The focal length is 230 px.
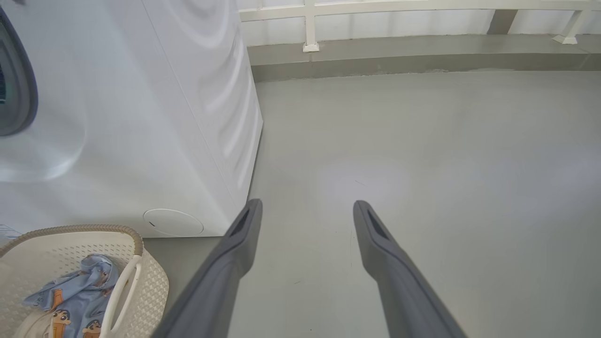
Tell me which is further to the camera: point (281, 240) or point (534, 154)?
point (534, 154)

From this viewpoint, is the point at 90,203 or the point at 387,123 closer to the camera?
the point at 90,203

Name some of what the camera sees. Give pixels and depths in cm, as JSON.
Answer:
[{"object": "white washing machine", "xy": [117, 118], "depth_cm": 25.7}]

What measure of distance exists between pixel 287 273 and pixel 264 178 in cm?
24.5

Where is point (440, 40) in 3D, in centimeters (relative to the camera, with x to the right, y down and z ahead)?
(60.5, -54.4, 96.3)

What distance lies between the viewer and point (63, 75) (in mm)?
234

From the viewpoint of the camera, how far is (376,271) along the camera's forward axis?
8.3 centimetres

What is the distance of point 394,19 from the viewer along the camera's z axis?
0.993m

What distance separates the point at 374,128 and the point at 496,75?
59.6 centimetres

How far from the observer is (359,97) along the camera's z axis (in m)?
0.824

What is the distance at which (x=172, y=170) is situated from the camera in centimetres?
32.0

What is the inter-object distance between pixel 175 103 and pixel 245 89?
30.6cm

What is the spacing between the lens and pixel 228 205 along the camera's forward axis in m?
0.420

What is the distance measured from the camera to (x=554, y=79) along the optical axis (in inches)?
31.40

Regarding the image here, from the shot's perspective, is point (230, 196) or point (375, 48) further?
point (375, 48)

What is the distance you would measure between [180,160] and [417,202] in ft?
1.522

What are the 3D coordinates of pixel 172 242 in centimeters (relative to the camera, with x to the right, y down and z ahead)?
(-26.1, 15.5, 48.1)

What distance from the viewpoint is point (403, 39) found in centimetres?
100.3
